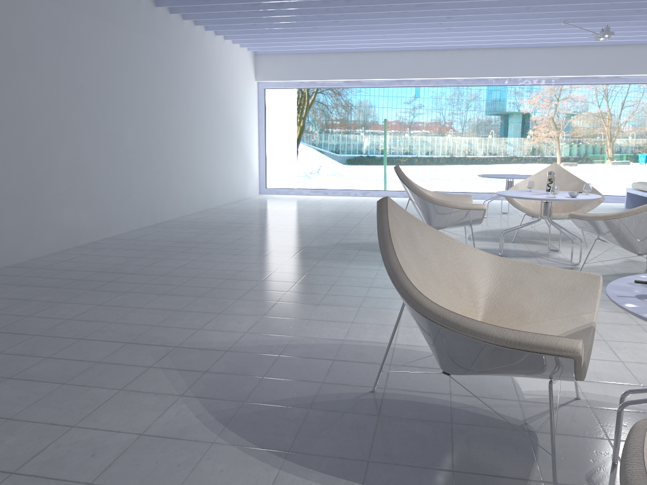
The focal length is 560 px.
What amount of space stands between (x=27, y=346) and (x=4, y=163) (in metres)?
2.21

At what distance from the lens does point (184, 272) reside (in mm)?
4128

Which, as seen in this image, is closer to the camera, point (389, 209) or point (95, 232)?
point (389, 209)

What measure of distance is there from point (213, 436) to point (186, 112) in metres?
6.04

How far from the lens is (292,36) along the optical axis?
8.18 meters

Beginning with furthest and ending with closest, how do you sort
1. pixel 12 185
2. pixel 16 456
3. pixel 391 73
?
pixel 391 73, pixel 12 185, pixel 16 456

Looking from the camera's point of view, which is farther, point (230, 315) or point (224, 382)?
point (230, 315)

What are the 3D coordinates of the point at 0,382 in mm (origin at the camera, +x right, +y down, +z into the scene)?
(-1289, 558, 2234)

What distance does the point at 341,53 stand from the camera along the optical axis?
947cm

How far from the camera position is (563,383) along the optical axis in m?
2.26

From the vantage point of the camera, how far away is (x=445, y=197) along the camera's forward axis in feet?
17.3

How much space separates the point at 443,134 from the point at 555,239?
5.81 m

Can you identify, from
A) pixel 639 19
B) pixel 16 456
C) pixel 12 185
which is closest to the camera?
pixel 16 456

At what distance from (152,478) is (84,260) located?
3.30m

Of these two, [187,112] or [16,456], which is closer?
[16,456]

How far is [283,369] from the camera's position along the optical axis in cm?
238

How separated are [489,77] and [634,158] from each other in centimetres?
358

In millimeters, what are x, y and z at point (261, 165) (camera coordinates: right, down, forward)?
(-1137, -1403, 10240)

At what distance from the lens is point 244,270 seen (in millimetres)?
4196

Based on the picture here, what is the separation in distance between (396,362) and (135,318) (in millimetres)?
1471

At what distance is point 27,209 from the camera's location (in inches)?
177

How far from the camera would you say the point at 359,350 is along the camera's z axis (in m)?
2.59

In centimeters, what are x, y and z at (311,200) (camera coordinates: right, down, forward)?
(-19, -70, 928)
